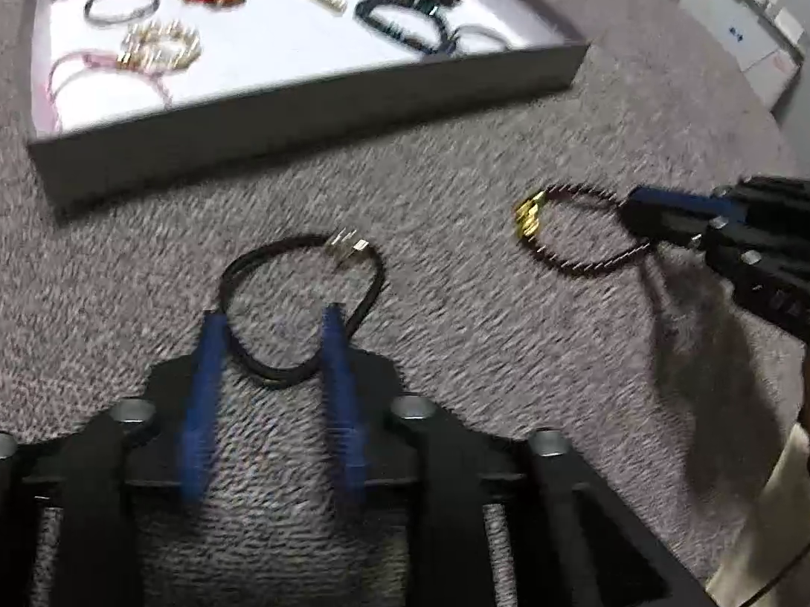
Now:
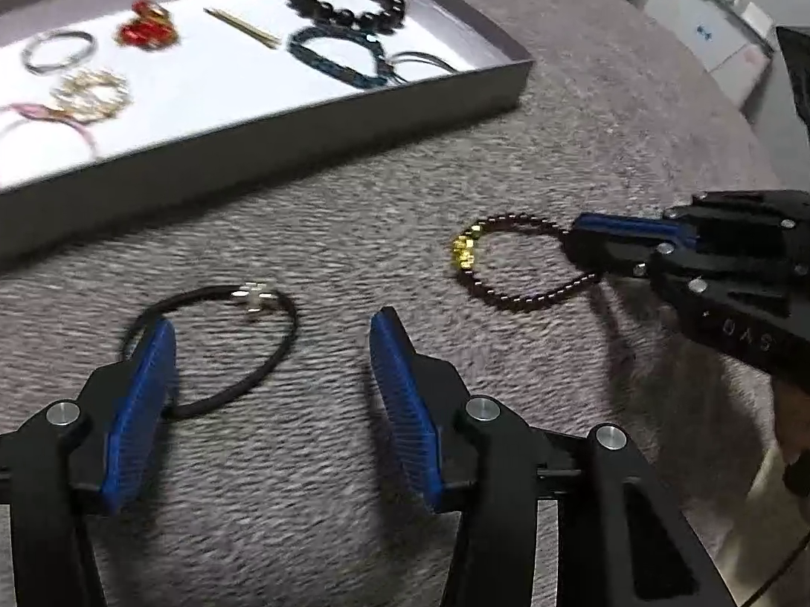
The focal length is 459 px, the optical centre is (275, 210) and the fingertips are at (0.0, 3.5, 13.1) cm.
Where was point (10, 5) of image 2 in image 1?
out of view
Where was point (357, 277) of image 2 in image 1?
[437, 233]
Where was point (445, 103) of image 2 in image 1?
[507, 76]
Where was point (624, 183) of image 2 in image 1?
[669, 167]
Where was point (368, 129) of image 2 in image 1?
[436, 96]
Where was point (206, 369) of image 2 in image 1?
[293, 317]
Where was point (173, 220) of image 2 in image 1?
[252, 170]
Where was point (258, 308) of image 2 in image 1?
[347, 257]
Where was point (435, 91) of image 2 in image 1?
[498, 64]
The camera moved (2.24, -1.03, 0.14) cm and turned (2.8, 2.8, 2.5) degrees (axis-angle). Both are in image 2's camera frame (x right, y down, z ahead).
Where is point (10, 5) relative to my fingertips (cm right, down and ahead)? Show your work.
Match in image 1: out of view, so can't triangulate
Depth ~ 24.0 cm
Right of the camera ~ -17.2 cm
Down from the camera ~ -13.3 cm
Offset = (right, down, depth) - fingertips = (-17.2, -13.3, 24.0) - (0.0, 3.5, 13.1) = (-17.2, -16.8, 10.9) cm
Between the fingers? no
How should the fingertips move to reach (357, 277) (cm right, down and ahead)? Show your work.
Match in image 1: (437, 233)
Lens distortion: too large to triangulate
Depth ~ 16.1 cm
Right of the camera = (x - centre x) * depth / focal length = (357 - 275) * 16.1 / 459 = 2.9 cm
Down from the camera = (y - centre y) * depth / focal length = (277 - 210) * 16.1 / 459 = 2.4 cm
Offset = (right, down, depth) - fingertips = (2.9, 2.4, 16.1) - (0.0, 3.5, 13.1) = (2.9, -1.1, 3.0) cm
Between the fingers? no
